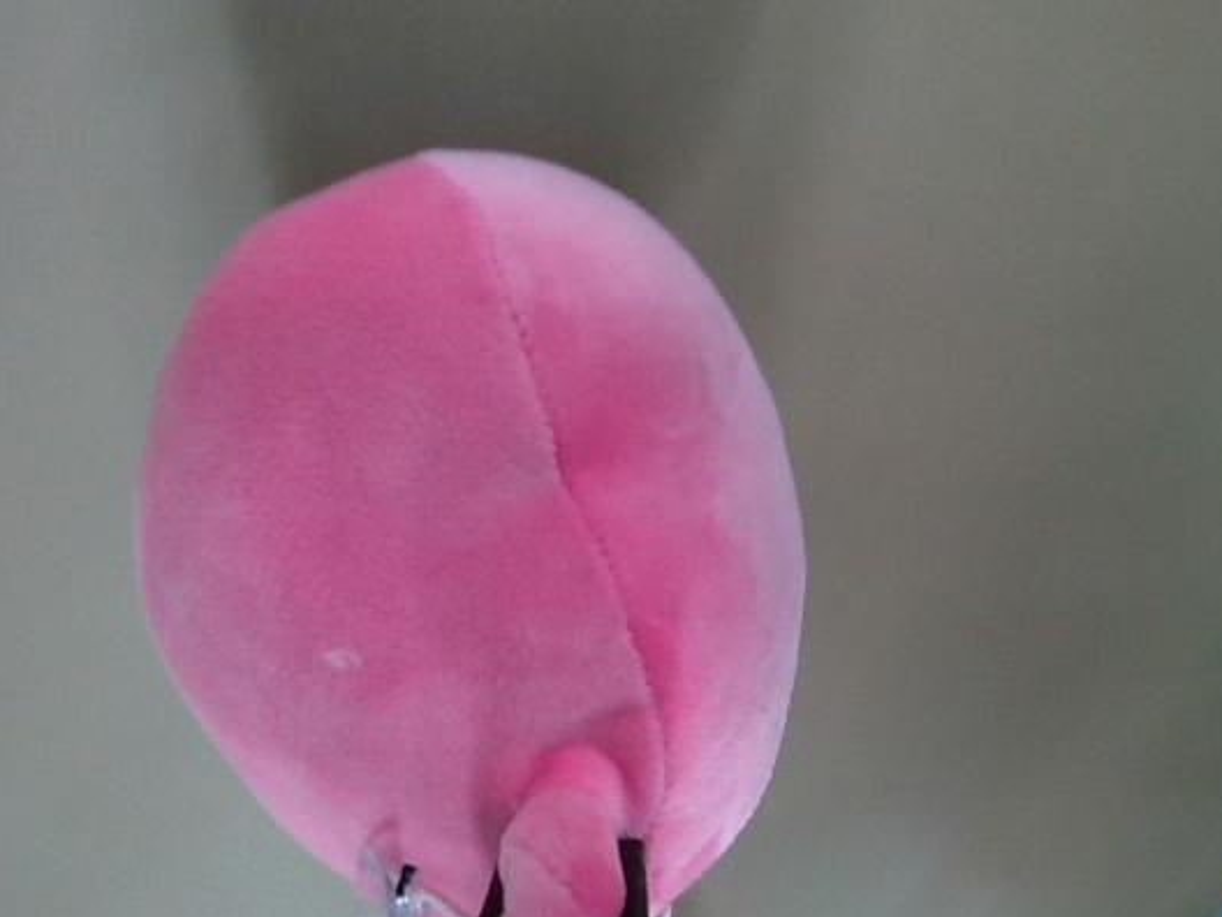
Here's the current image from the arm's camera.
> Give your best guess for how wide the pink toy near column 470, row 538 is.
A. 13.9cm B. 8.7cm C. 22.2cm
A. 13.9cm
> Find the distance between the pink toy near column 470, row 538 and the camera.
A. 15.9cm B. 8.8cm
A. 15.9cm
